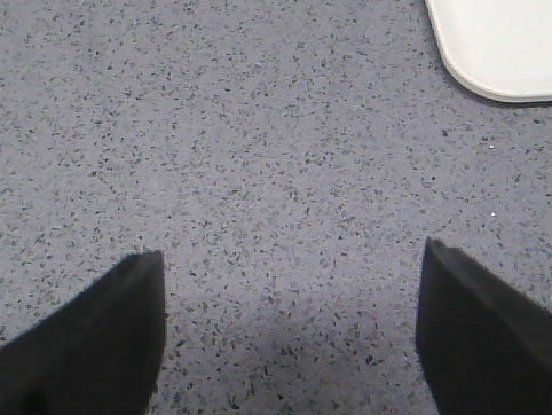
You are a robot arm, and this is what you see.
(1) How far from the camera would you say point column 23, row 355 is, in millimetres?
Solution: It's roughly 79 mm from the lens.
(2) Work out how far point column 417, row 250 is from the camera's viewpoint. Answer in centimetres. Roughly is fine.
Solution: It's 25 cm away.
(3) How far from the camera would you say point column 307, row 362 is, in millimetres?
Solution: Around 232 mm.
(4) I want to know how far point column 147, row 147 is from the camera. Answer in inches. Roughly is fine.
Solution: Its depth is about 11 in.
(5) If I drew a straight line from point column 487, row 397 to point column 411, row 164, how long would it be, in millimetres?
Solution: The distance is about 192 mm.
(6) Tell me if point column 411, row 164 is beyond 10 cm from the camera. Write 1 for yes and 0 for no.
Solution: 1
